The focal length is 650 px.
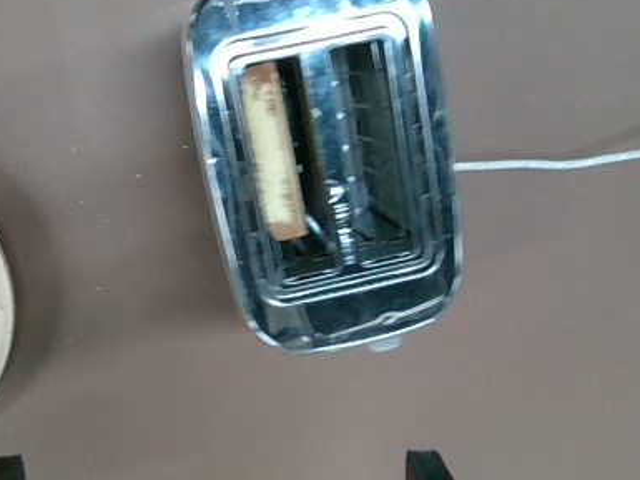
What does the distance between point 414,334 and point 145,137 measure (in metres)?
0.32

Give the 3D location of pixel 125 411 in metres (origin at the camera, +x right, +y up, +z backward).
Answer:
(-0.186, -0.164, -0.602)

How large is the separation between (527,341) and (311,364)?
21.9 cm

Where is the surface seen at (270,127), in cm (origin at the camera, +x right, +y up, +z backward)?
(-3.1, 6.8, -38.7)

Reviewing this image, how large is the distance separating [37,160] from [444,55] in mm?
371

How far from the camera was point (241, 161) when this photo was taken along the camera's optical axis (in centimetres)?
39.1

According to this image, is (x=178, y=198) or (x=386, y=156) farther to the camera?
(x=178, y=198)

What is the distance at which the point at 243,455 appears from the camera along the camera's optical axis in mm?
636

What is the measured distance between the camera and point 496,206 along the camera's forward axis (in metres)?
0.62

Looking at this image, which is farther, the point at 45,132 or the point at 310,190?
the point at 45,132

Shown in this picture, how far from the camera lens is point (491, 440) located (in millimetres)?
683

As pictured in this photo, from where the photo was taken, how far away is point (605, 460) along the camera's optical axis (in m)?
0.71

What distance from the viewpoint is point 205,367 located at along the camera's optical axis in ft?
1.99

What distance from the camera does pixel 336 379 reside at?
63.5 centimetres

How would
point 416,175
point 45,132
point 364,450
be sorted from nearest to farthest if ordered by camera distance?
point 416,175
point 45,132
point 364,450

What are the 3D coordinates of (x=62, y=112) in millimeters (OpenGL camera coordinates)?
(-221, 110, -532)

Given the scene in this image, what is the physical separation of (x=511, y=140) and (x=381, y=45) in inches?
10.30

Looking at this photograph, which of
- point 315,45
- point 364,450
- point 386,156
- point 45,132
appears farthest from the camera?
point 364,450

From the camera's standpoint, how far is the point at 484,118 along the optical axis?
1.980ft

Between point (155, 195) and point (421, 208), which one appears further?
point (155, 195)

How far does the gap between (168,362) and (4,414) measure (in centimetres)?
16.3

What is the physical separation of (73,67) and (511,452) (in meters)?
0.57

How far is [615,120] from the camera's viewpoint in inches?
24.73
